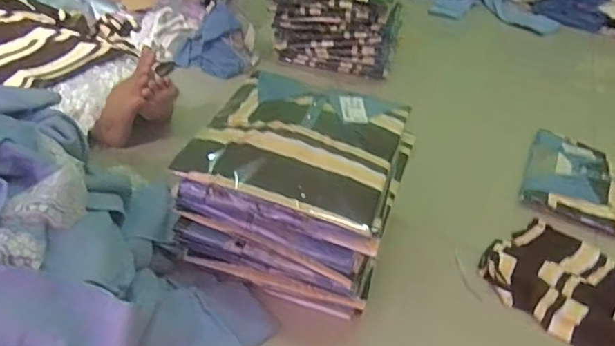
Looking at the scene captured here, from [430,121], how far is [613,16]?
892mm

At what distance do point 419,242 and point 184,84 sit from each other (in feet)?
2.158

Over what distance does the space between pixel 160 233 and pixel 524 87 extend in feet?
3.181

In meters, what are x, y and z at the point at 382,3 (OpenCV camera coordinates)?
(0.173, -0.393, 1.187)

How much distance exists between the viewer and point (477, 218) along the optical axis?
2.926ft

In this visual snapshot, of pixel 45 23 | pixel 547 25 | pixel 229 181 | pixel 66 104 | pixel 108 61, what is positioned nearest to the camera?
pixel 229 181

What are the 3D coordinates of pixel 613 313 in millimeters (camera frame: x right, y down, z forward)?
(445, 203, 759)

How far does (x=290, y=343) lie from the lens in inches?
27.14

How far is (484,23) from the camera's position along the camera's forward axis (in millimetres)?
1611

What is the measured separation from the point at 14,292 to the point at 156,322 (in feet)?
0.604

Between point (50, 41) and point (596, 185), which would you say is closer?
point (596, 185)

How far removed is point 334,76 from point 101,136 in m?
0.588

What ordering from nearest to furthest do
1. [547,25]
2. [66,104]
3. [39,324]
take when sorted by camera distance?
1. [39,324]
2. [66,104]
3. [547,25]

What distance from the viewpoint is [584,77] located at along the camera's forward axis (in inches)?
53.62

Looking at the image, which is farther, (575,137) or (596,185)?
(575,137)

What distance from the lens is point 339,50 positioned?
1248 millimetres

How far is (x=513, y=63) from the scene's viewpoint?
1392 mm

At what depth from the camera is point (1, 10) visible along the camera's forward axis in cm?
112.0

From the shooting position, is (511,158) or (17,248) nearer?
(17,248)

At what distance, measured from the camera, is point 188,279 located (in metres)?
0.743

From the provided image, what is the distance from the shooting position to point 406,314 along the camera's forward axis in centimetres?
75.4

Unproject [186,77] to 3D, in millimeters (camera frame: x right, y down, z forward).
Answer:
(-283, -224, 1207)

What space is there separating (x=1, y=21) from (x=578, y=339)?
4.074 ft
